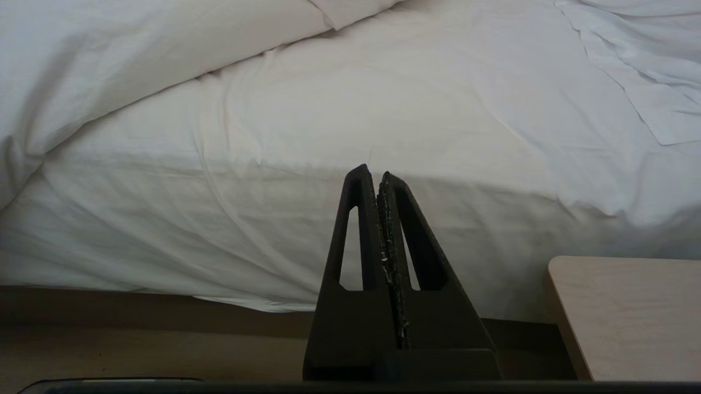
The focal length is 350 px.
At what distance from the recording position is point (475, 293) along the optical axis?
1.369 ft

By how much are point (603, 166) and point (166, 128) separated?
0.448 metres

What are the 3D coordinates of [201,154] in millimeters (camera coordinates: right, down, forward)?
(-157, -46, 364)

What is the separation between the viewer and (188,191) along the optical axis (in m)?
0.374

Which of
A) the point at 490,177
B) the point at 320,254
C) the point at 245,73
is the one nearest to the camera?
the point at 490,177

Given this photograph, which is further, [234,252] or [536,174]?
[234,252]

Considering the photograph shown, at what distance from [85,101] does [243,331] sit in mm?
549

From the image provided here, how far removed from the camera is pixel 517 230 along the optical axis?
1.171 ft

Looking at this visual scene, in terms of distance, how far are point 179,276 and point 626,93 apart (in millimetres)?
576

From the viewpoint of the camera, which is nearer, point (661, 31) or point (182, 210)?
point (182, 210)

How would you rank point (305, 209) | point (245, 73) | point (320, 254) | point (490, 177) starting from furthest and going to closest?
point (245, 73) → point (320, 254) → point (305, 209) → point (490, 177)

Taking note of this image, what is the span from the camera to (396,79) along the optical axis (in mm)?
423

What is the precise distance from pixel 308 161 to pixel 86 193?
0.837 ft

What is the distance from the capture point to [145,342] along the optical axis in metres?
0.745

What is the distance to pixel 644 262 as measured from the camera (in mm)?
318

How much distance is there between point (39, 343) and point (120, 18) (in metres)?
0.773

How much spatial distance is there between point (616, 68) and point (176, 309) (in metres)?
0.860

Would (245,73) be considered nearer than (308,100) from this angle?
No

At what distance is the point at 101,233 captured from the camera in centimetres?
41.4

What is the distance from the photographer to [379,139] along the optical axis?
0.355 meters

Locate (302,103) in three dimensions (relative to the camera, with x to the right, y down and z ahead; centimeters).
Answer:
(-5.7, -10.7, 39.6)

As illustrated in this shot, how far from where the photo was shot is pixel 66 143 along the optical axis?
36.7 centimetres

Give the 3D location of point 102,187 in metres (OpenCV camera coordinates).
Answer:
(-0.274, -0.012, 0.382)
